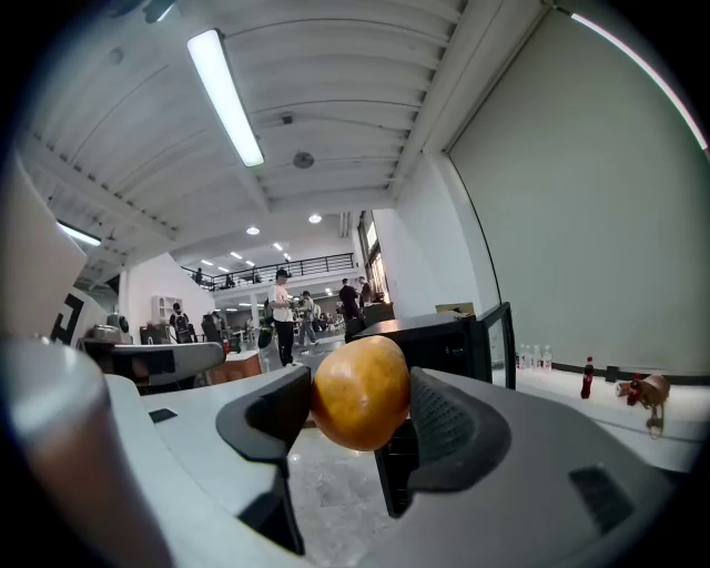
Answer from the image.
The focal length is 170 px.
the point at <303, 144> distance to camera:
1.6 meters
orange fruit (x, y):
<361, 392>
